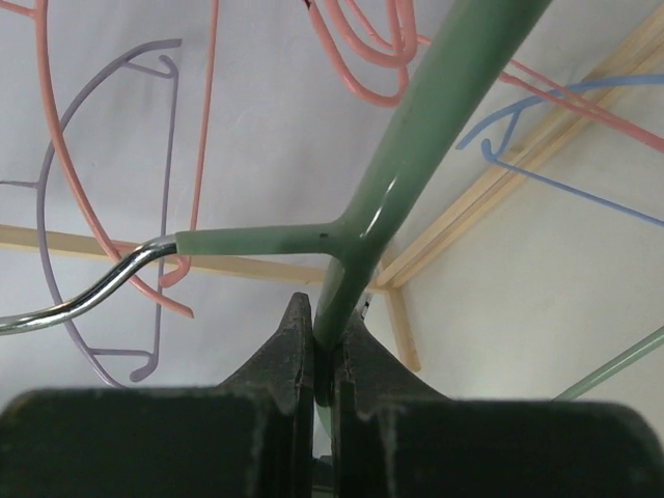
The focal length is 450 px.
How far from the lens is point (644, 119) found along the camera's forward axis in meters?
0.403

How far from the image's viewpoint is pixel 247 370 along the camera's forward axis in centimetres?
8.4

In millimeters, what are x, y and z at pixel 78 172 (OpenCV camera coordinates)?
(-344, -103, 601)

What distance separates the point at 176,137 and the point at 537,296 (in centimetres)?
50.8

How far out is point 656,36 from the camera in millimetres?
378

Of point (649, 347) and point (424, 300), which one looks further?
point (424, 300)

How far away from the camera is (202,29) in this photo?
1.911 feet

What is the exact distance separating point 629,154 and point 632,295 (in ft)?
0.429

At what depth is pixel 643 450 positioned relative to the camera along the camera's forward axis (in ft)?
0.102

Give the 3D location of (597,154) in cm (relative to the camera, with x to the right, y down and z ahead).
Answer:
(26.2, -9.4, 43.9)

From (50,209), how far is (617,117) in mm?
684

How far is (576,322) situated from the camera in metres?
0.436

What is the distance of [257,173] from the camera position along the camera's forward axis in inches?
27.18

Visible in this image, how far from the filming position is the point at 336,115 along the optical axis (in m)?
0.695

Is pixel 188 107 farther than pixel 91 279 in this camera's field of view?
No

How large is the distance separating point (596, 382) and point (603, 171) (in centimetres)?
20.0

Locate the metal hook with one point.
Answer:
[105, 282]

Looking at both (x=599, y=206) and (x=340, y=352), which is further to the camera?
(x=599, y=206)
